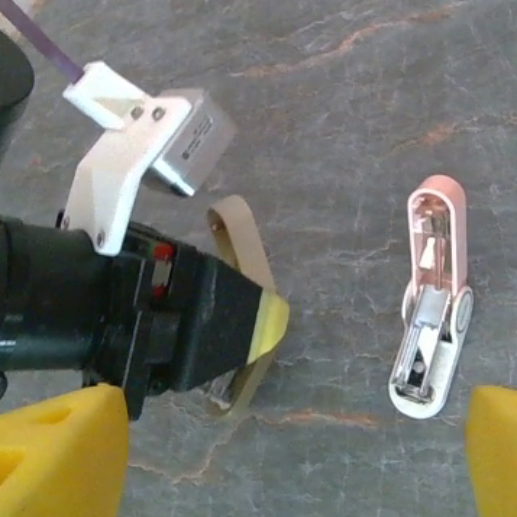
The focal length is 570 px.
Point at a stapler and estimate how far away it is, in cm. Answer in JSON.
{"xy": [429, 328], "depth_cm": 27.0}
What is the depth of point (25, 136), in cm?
55.5
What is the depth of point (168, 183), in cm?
22.9
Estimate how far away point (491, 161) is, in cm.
31.7
